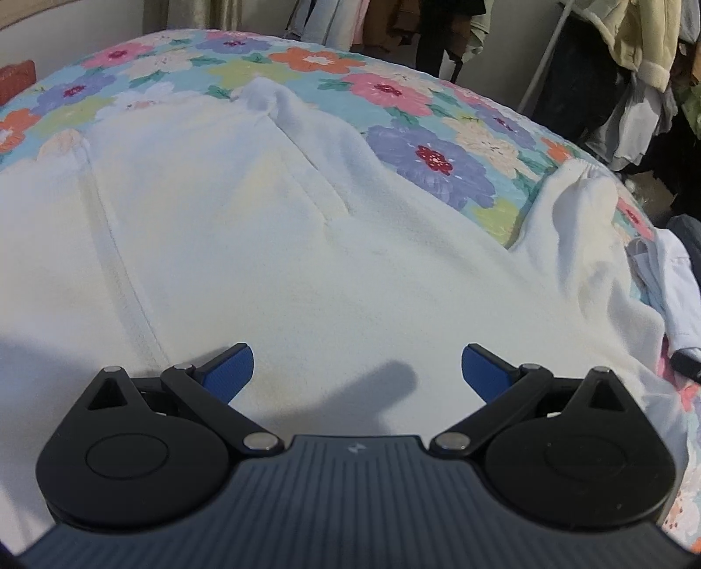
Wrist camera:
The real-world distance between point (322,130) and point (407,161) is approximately ten centimetres.
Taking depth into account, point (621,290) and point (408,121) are thirty-six centimetres apart.
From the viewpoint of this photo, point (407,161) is thirty-three centimetres away.
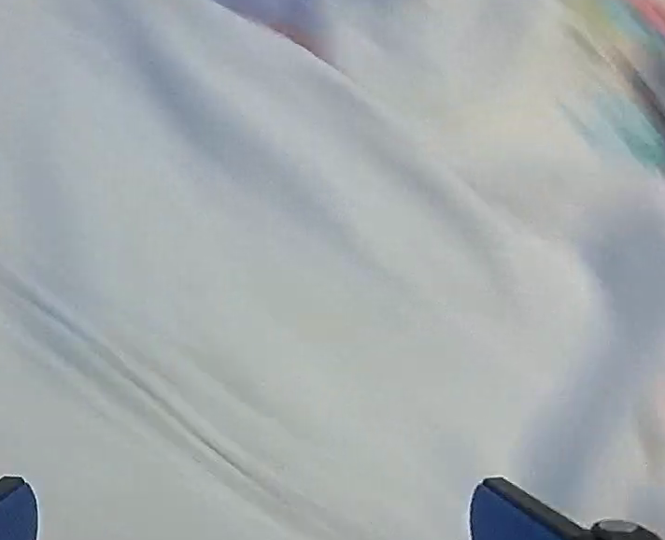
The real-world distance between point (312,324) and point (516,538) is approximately eighteen centimetres.
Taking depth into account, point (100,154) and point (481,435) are twenty-two centimetres apart.
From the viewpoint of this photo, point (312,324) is twenty-nine centimetres away.
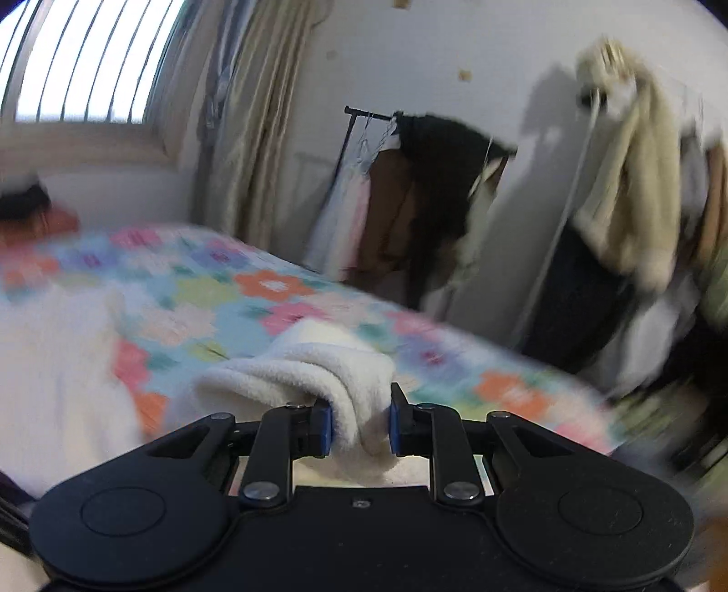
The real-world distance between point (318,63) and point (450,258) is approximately one hundred twenty centimetres.
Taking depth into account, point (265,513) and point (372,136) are one hundred twenty-six centimetres apart.
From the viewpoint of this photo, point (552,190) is one hundred sixteen centimetres away.
